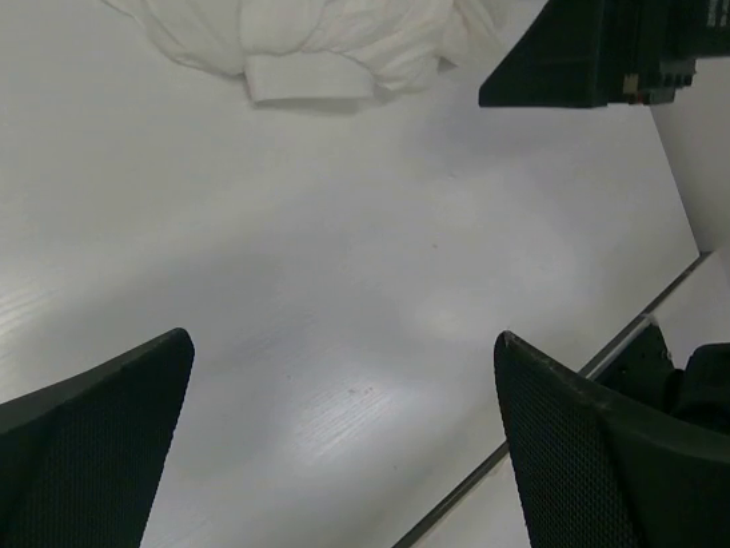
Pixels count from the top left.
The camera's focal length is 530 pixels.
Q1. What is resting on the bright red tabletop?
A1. The tabletop is white; fabric rests on it.

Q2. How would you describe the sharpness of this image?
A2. The image is somewhat soft, with little fine detail visible.

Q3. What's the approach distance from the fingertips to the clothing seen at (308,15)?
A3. Approx. 267mm

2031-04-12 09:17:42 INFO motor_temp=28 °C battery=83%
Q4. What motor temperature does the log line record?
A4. 28 °C

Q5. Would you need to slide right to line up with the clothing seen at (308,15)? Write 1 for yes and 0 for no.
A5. 0

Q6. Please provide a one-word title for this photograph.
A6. Fabric

